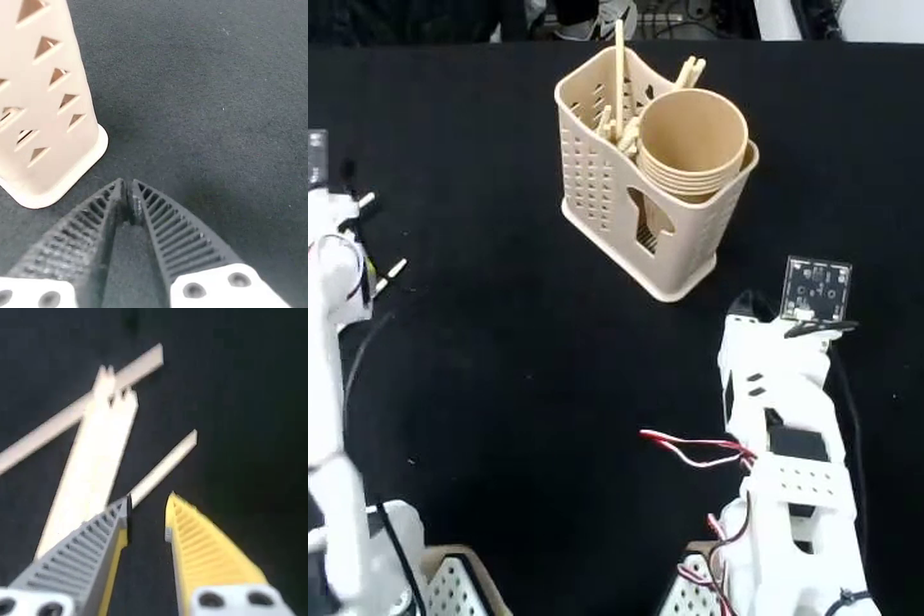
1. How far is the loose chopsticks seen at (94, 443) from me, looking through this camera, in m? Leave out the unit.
0.224
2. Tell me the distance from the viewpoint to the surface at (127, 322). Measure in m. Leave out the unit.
0.240
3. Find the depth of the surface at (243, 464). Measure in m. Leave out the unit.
0.217
